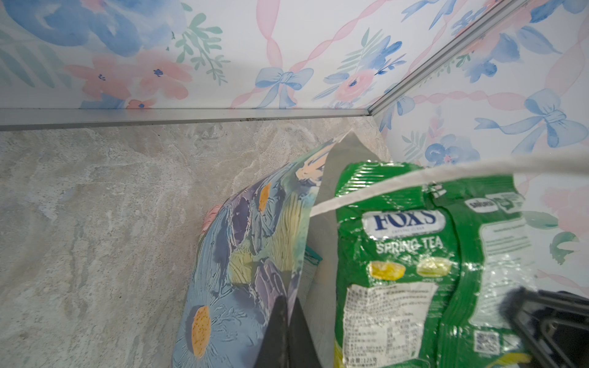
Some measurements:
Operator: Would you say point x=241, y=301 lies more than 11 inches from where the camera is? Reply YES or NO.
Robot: NO
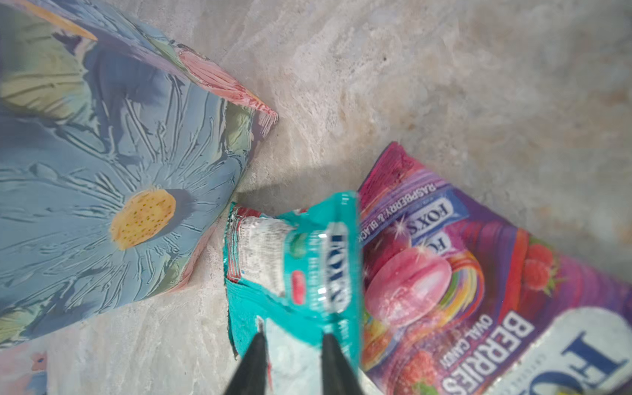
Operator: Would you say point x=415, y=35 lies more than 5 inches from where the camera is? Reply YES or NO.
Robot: YES
